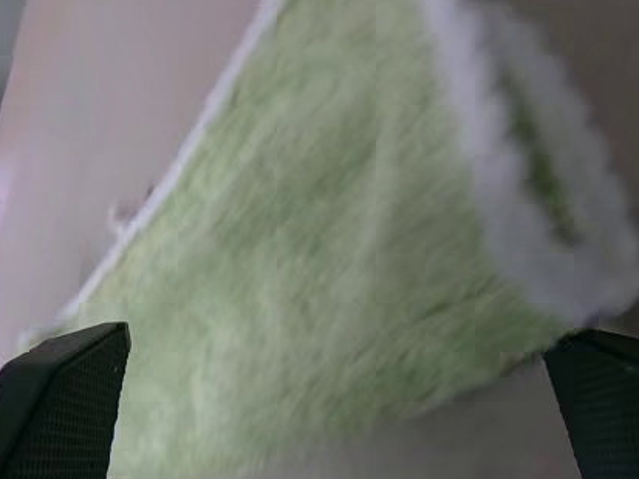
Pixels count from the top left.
Relative to the camera, the spot at 540,201 sits at a depth of 91 mm.
Measured point to point, the spot at 540,201 and the spot at 635,247 are 17 mm apart.
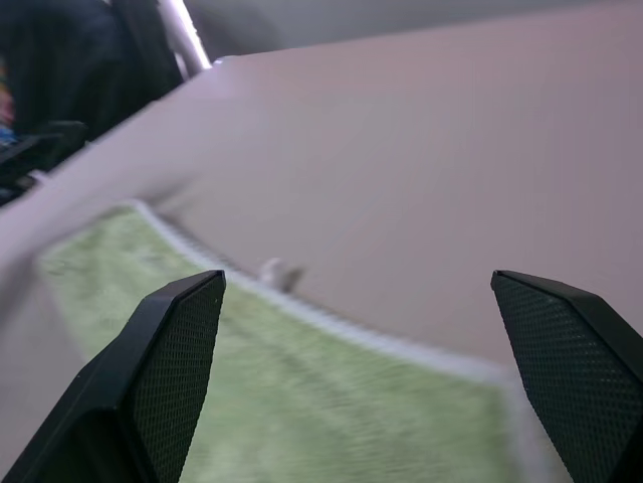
Relative to the camera, the spot at 544,297 sits at a depth of 80 mm.
Measured point to point, the spot at 397,423 and the spot at 288,344 are 77 mm apart.
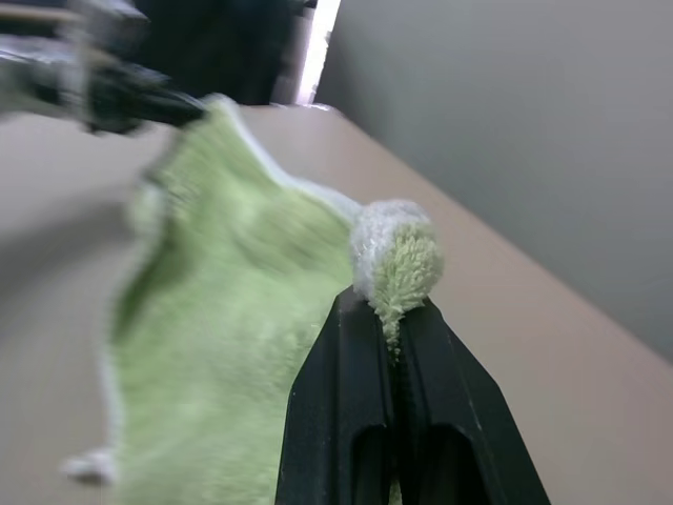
Relative to the camera, the spot at 431,355 sits at a depth of 68 mm.
Measured point to point, the spot at 33,96 and the spot at 412,266 are 424 mm apart.
